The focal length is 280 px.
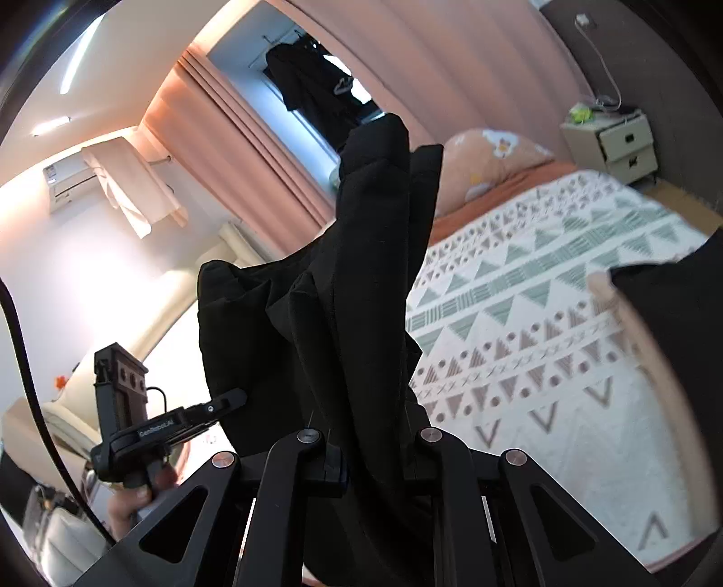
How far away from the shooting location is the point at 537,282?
0.452m

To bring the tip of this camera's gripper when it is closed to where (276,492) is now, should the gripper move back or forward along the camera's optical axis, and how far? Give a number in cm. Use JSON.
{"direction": "back", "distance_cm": 7.4}

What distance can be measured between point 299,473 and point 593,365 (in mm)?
361

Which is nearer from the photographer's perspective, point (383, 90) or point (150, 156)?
point (383, 90)

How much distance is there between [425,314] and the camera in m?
0.620

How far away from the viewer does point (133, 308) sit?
1.142 meters

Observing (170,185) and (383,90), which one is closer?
(383,90)

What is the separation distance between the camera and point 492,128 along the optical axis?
3.860 ft

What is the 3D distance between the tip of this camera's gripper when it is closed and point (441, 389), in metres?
0.337

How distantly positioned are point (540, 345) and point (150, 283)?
72.30 inches

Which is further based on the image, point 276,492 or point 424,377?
point 424,377

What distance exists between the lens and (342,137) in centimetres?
173.3

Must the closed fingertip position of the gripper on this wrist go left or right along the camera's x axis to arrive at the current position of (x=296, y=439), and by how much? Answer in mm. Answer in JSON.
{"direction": "left", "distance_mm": 23}

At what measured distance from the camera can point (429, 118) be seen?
4.056ft

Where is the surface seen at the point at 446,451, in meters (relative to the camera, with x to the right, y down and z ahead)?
(0.023, 0.040, 0.070)

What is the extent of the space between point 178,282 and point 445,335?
1.581 m

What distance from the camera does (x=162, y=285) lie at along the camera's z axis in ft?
4.347

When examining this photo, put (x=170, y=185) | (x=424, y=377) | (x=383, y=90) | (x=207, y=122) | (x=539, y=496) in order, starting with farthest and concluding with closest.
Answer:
(x=170, y=185) → (x=207, y=122) → (x=383, y=90) → (x=424, y=377) → (x=539, y=496)

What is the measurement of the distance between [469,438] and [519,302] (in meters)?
0.264

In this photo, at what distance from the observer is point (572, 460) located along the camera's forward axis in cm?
20.5

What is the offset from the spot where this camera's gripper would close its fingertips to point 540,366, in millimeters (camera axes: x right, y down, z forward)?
(242, 41, 200)

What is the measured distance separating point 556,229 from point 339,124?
5.778 feet

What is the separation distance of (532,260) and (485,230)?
225 millimetres

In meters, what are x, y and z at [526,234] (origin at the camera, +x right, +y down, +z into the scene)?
(0.381, -0.182, 0.563)

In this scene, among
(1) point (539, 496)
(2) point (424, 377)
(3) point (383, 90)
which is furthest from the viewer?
(3) point (383, 90)

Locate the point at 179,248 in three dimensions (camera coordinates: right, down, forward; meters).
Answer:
(-1.275, -0.430, 1.567)

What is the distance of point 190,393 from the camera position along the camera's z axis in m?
1.153
